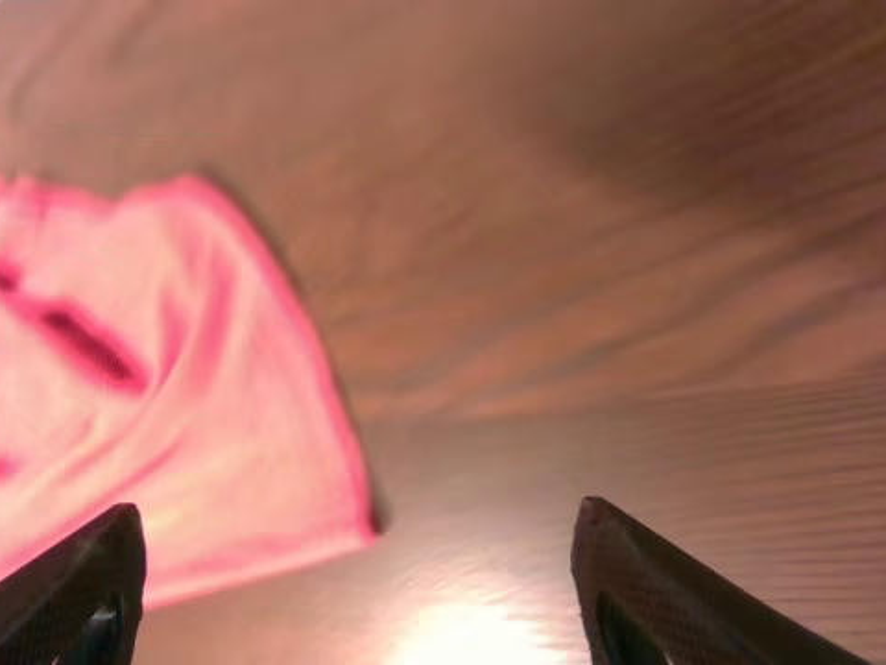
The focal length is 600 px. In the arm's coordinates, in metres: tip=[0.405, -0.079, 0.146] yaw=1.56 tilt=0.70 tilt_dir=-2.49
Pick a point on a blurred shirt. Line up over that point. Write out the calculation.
Blurred shirt: at (85, 407)
Going straight down, the gripper lands at: (539, 458)
Offset right in the picture ≈ -0.261 m
Offset up in the picture ≈ 0.015 m
Picture right, in the arm's axes = (cos(yaw), sin(yaw)) = (cos(1.56), sin(1.56)) = (0.011, 1.000)
Picture up, in the arm's axes = (-sin(yaw), cos(yaw)) = (-1.000, 0.011)
Move = offset right * picture right + offset up * picture up = -0.261 * (0.011, 1.000) + 0.015 * (-1.000, 0.011) = (-0.018, -0.261) m
Goal = tip + move = (0.405, -0.079) + (-0.018, -0.261) = (0.387, -0.340) m
Distance to move = sqrt((-0.018)^2 + (-0.261)^2) = 0.262 m
Already lined up (within 0.02 m)? 0.262 >= 0.02, so no
